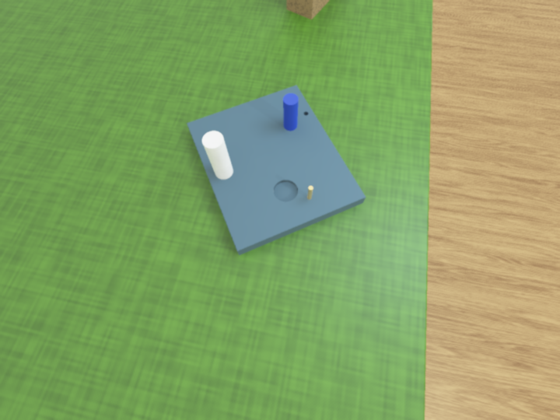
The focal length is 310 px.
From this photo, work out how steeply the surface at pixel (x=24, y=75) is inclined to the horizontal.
0°.

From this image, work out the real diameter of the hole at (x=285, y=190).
2.8 centimeters.

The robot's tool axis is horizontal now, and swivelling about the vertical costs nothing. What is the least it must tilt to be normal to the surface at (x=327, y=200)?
90°.

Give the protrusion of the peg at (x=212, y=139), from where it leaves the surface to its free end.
6.2 centimeters.

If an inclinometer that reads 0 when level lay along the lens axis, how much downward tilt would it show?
66°.

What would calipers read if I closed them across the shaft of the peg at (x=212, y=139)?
2.1 centimeters.

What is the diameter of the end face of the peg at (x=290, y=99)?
1.7 centimeters.

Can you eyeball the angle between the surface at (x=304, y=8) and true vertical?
0°.

